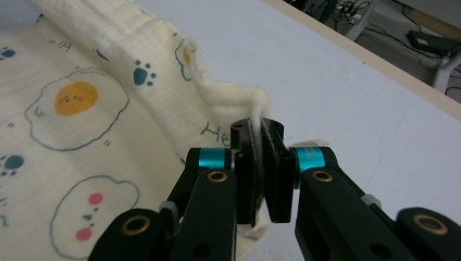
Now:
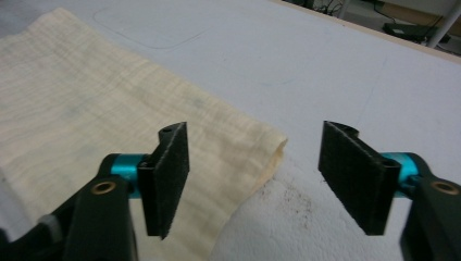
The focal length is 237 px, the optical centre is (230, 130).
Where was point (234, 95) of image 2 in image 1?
hidden
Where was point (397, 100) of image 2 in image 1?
[404, 180]
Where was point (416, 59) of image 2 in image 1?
[436, 122]
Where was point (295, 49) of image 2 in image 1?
[303, 90]
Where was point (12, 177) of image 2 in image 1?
out of view
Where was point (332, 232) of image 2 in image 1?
out of view
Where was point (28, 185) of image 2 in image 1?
out of view
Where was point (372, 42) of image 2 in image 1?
[391, 91]
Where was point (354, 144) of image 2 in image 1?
on the gripper
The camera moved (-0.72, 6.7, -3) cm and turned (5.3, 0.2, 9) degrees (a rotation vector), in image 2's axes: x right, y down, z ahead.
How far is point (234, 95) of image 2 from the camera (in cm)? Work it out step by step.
Match in image 1: hidden, so can't triangulate
Depth by eye ≈ 21.9 cm
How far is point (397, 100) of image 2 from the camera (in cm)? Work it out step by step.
Match in image 1: (404, 180)
Lens distortion: small
Without the rotation = (404, 180) rotated by (-5.3, -0.2, -9) degrees = (413, 175)
Parallax in y = 175 - 100 = 75 px
Pixels from centre = 175 - 130 = 45 px
Depth = (focal length · move down - pixels from centre · move ahead) / parallax = (237 · 6.7 - 45 · (-3)) / 75 = (1587.9 - (-135)) / 75 = 1722.9 / 75 = 23.0 cm
